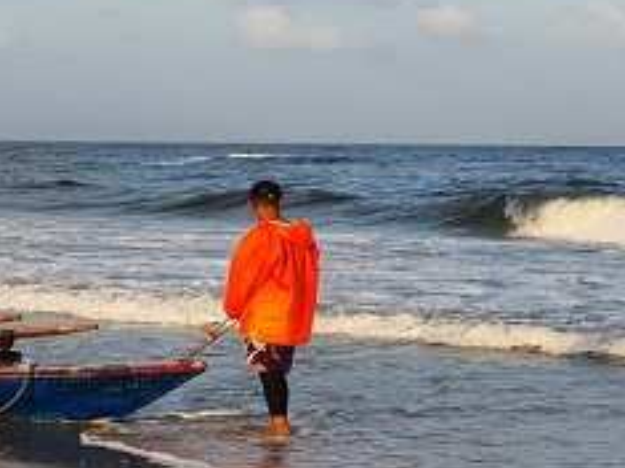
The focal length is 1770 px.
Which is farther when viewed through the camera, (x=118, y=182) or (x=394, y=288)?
(x=118, y=182)

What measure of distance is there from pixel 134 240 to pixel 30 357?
1412 cm

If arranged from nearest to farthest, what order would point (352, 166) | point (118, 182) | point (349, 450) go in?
1. point (349, 450)
2. point (118, 182)
3. point (352, 166)

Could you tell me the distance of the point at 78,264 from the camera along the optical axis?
23.6m

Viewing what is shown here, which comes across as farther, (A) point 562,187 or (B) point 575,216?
(A) point 562,187

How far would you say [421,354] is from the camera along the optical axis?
15.1 m

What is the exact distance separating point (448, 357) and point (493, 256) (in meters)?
12.1

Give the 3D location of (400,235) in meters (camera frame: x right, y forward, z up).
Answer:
(1.62, 33.36, -0.02)

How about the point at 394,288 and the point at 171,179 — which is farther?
the point at 171,179

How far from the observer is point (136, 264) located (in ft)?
78.3

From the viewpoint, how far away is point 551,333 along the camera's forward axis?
16.0m

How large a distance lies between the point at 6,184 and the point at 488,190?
49.7 feet

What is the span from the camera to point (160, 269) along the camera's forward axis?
75.5 ft

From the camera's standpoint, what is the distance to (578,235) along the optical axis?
35555mm

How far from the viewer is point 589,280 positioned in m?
22.3

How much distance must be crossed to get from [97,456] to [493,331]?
643 cm

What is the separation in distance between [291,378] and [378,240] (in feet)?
57.3

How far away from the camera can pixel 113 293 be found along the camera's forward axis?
19.0 meters

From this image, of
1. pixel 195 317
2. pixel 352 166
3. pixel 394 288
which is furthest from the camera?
pixel 352 166

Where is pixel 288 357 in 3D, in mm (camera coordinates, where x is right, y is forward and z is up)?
(-156, 11303, -783)

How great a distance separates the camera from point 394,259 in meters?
26.1

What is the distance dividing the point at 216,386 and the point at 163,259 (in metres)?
11.9

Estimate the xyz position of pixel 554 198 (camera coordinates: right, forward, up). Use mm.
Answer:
(5178, 38949, 788)
